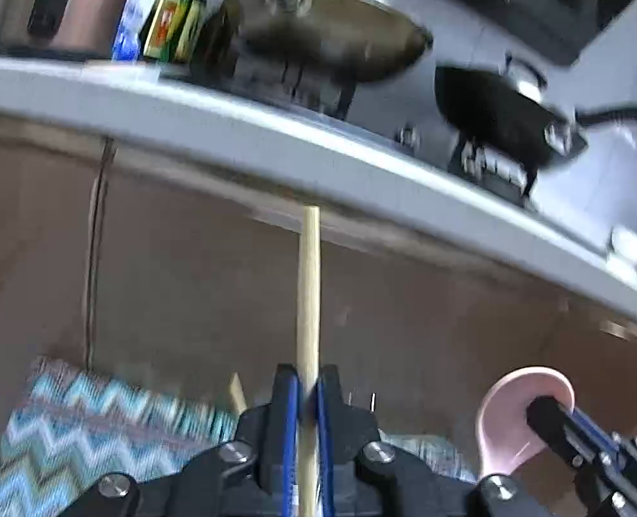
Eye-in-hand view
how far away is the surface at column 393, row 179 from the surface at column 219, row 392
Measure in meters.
The distance separating the surface at column 219, row 392 and the surface at column 393, row 179 is roughly 0.310 meters.
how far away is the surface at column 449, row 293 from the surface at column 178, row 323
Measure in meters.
The distance separating the surface at column 178, row 323 and the surface at column 449, row 293 is roughly 0.289 meters.
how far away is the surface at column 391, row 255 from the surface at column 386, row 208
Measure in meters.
The distance separating the surface at column 386, row 208 and the surface at column 391, row 255 is roughly 0.053 meters.
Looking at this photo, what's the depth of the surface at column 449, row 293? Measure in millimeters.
The camera sees the surface at column 449, row 293 at a depth of 406 millimeters.
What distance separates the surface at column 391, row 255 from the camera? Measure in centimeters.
The distance between the lens and the surface at column 391, row 255 is 37.5 centimeters.
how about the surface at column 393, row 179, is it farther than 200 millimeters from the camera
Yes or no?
yes
